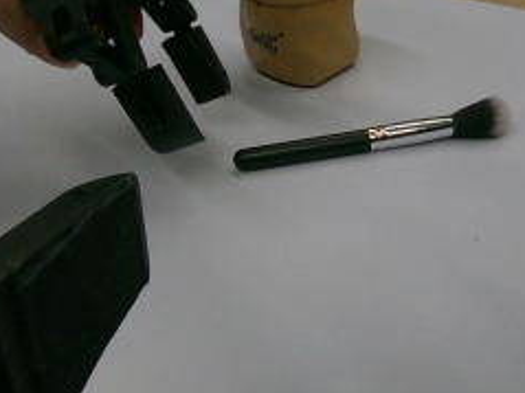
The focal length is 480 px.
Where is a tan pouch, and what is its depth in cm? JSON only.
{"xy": [299, 1], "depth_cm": 28.9}
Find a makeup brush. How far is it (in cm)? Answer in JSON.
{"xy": [479, 121], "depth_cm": 25.4}
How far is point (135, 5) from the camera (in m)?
0.240
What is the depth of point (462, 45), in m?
0.358
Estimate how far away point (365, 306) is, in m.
0.187
